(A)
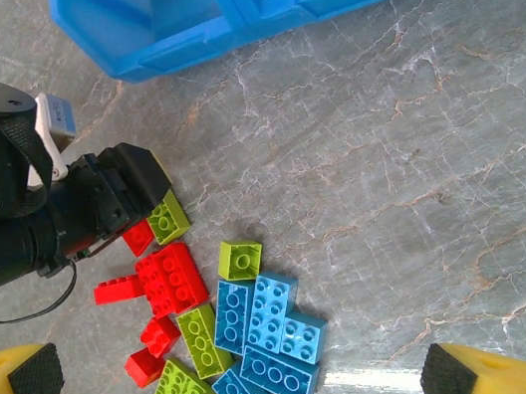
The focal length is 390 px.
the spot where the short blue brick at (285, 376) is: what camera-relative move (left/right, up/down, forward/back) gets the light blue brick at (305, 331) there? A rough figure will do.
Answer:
left by 0.01 meters, then down by 0.04 meters, then forward by 0.02 meters
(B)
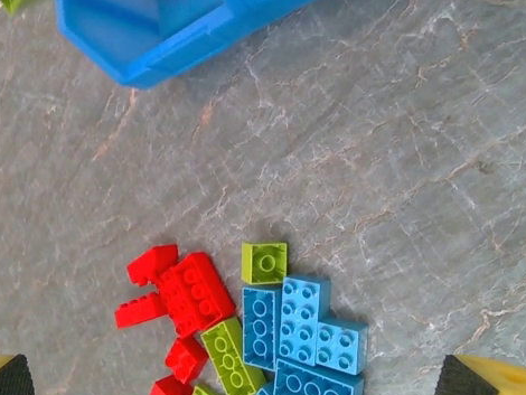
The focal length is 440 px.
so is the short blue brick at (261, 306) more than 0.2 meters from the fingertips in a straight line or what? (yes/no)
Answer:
yes
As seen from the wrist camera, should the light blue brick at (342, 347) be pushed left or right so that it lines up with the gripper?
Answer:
left
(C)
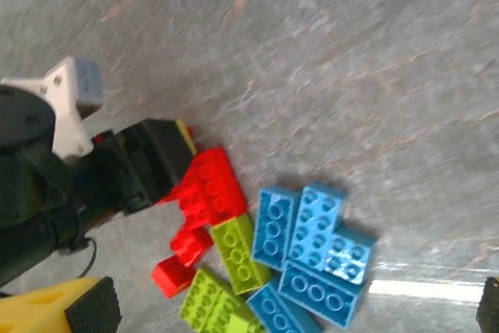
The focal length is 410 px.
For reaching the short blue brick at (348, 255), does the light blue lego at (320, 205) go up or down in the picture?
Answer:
down
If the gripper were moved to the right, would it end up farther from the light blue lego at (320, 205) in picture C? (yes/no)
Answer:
no
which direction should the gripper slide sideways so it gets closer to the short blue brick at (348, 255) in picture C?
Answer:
right
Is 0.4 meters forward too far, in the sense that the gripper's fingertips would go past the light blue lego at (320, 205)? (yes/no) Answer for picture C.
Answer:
yes
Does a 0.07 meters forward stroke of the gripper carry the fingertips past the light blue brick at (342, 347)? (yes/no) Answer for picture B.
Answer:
no
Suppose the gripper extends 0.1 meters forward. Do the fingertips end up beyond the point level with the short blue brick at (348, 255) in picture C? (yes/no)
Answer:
no
